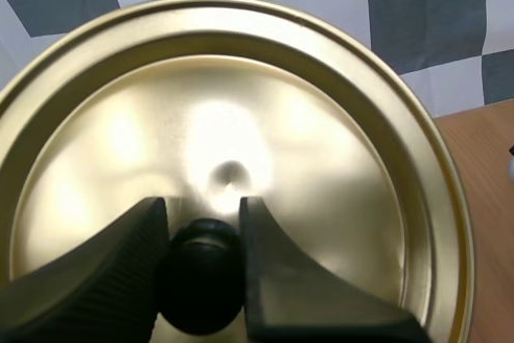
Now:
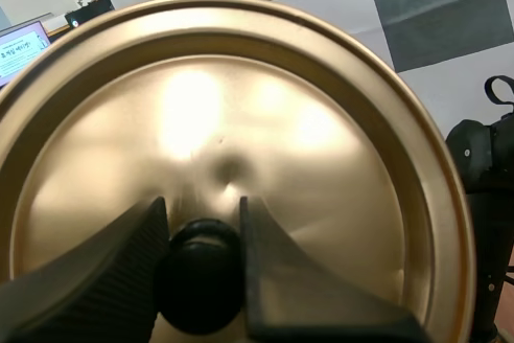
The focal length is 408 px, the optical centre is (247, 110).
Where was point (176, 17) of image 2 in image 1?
moved
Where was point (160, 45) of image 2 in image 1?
moved
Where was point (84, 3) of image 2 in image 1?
out of view
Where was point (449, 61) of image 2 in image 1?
out of view
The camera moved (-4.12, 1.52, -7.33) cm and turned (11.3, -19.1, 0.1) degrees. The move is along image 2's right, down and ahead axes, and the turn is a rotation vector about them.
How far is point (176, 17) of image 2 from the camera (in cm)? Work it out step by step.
In image 1: it moved, so can't triangulate
Depth by eye ≈ 15.1 cm
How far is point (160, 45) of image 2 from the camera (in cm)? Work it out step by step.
In image 1: it moved, so can't triangulate
Depth by eye ≈ 15.1 cm
